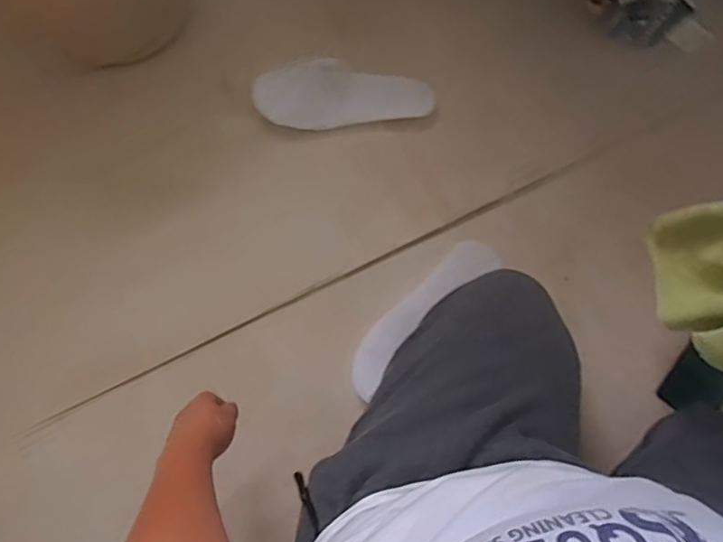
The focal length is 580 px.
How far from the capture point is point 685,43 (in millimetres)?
858

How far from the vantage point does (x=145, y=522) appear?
366mm

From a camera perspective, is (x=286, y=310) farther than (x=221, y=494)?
Yes

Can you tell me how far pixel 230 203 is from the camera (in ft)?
2.68

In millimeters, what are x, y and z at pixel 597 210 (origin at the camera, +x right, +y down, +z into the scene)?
(331, -86, 835)

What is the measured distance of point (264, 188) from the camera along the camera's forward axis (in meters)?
0.82

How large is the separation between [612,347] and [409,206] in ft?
1.04

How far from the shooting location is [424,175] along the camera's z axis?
80.4cm

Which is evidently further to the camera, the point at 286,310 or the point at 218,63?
the point at 218,63

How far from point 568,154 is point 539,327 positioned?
336mm

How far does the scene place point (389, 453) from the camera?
1.477 feet

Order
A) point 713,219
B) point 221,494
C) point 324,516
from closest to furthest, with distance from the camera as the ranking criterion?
point 324,516, point 713,219, point 221,494

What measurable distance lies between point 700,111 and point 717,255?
1.388ft

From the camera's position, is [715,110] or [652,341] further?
[715,110]

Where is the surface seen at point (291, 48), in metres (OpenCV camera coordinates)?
(-0.109, -0.340, 0.884)

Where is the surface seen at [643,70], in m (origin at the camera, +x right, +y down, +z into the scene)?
(0.415, -0.295, 0.877)

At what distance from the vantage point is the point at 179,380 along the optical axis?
0.76m

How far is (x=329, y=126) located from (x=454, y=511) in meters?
0.61

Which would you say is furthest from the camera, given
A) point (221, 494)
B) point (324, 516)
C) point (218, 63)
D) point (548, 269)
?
point (218, 63)

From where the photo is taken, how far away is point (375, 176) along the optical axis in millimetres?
813

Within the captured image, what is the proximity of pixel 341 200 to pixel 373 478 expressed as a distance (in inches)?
17.84

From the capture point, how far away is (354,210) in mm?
811

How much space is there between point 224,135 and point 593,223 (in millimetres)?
537
